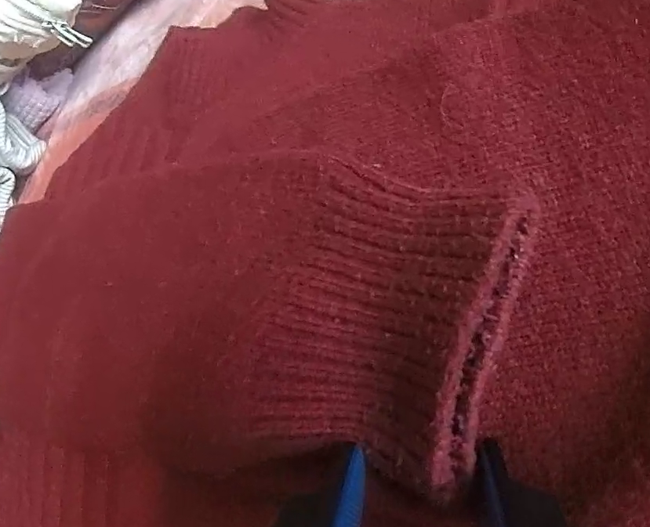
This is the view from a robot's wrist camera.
depth of the ribbed cuff @ <419, 312>
Give it in inches.
4.1 inches.
Find the depth of the sweater @ <616, 179>. Give it in inches.
3.8 inches.
How far is the point at <95, 454> from me, looking through this camera? Give it in inches.
7.9 inches.
I'd like to know which is nearer the camera: the point at <516, 373> or the point at <157, 496>.
The point at <516, 373>.
